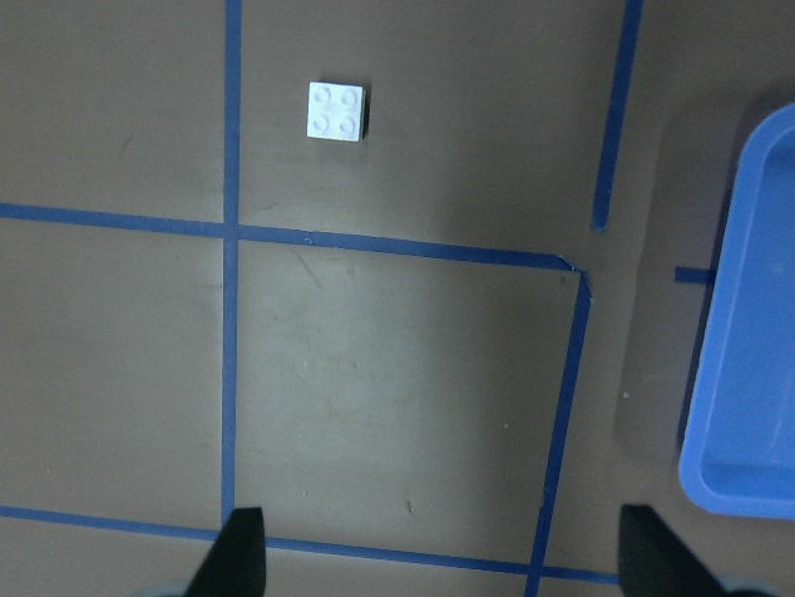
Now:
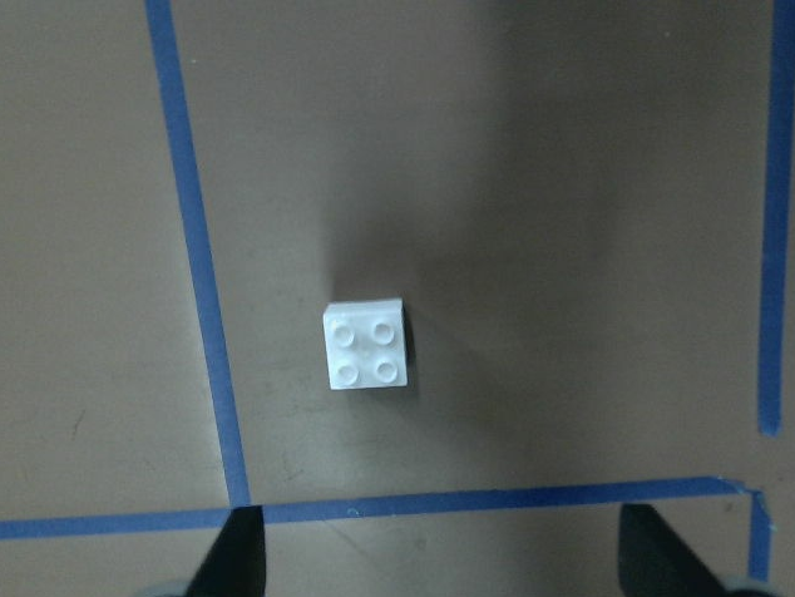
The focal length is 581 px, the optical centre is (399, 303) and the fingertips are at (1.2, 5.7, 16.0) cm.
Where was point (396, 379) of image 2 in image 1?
[352, 133]
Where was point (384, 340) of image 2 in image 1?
[347, 105]
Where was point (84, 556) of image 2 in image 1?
[114, 244]
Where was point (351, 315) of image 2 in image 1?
[328, 85]
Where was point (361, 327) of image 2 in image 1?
[334, 95]
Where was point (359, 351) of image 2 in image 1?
[330, 111]
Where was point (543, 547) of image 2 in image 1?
[436, 289]
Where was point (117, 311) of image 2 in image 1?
[168, 65]
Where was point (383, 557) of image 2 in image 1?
[323, 278]
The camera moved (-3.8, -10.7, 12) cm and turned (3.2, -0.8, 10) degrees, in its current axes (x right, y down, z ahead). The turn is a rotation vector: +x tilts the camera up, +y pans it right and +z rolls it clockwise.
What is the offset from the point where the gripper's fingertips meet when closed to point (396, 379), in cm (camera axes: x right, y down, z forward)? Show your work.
In image 1: (352, 133)
Lens distortion: small
Without the rotation = (352, 133) rotated by (-3.2, 0.8, -10) degrees = (335, 178)
Shift in y = 178 − 379 = -201 px
Pixels from centre = 178 − 303 = -125 px
Depth = (focal length × move down − pixels from centre × move ahead) / shift = (581 × (-10.7) − (-125) × 12) / (-201) = (-6216.7 − (-1500)) / (-201) = -4716.7 / (-201) = 23.5 cm
Right of the camera = (x − centre x) × depth / focal length = (396 − 399) × 23.5 / 581 = -0.1 cm
Down from the camera = (y − centre y) × depth / focal length = (379 − 303) × 23.5 / 581 = 3.1 cm
From the fingertips = (right, down, depth) − fingertips = (-0.1, 3.1, 23.5) − (1.2, 5.7, 16.0) = (-1.3, -2.6, 7.5) cm
Would the fingertips close on that exact spot? no
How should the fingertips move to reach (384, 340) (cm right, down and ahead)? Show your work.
In image 1: (347, 105)
Lens distortion: small
Without the rotation = (347, 105) rotated by (-3.2, 0.8, -10) degrees = (326, 152)
Shift in y = 152 − 340 = -188 px
Pixels from centre = 152 − 303 = -151 px
Depth = (focal length × move down − pixels from centre × move ahead) / shift = (581 × (-10.7) − (-151) × 12) / (-188) = (-6216.7 − (-1812)) / (-188) = -4404.7 / (-188) = 23.4 cm
Right of the camera = (x − centre x) × depth / focal length = (384 − 399) × 23.4 / 581 = -0.6 cm
Down from the camera = (y − centre y) × depth / focal length = (340 − 303) × 23.4 / 581 = 1.5 cm
From the fingertips = (right, down, depth) − fingertips = (-0.6, 1.5, 23.4) − (1.2, 5.7, 16.0) = (-1.8, -4.2, 7.4) cm
Would the fingertips close on that exact spot? no
